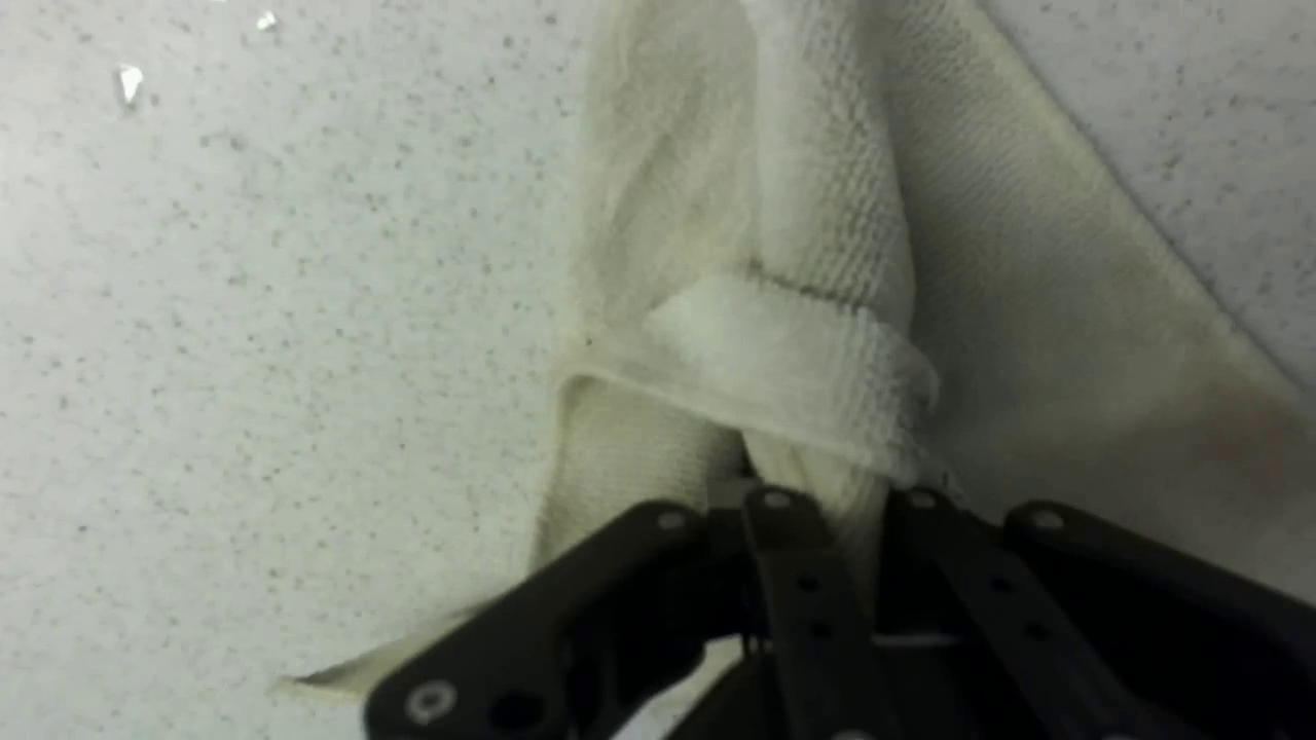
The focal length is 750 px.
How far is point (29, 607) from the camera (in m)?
0.213
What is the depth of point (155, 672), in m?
0.218
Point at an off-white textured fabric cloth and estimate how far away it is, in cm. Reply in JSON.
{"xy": [861, 237], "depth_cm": 14.2}
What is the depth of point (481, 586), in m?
0.200
